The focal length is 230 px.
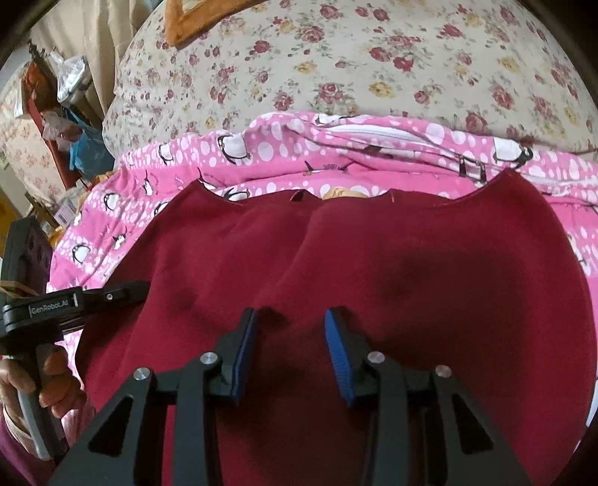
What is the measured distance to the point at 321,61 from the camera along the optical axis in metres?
0.201

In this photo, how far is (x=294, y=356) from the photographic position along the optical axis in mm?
100

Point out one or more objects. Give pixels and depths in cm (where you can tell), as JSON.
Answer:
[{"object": "dark red garment", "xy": [374, 269], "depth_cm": 11.7}, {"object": "floral bedcover", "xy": [374, 56]}, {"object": "pink penguin blanket", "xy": [284, 157], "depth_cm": 24.8}]

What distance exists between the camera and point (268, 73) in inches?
9.27

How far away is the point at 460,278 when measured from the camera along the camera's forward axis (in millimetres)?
96

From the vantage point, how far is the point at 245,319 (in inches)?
4.06

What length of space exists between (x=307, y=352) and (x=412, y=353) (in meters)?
0.048

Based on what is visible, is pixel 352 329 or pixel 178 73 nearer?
pixel 352 329

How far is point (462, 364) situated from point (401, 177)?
0.566 feet

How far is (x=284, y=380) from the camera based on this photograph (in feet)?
0.303

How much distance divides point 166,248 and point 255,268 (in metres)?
0.098

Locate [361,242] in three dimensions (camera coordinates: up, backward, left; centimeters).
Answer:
(0.8, -13.0, -4.3)

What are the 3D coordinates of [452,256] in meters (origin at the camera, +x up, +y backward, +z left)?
(-0.001, -0.106, -0.093)

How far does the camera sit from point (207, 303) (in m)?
0.137

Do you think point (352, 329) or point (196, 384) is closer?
point (196, 384)

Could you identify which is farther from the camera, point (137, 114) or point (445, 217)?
point (137, 114)

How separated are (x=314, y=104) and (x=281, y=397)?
0.268 m

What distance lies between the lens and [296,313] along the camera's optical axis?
0.115 metres
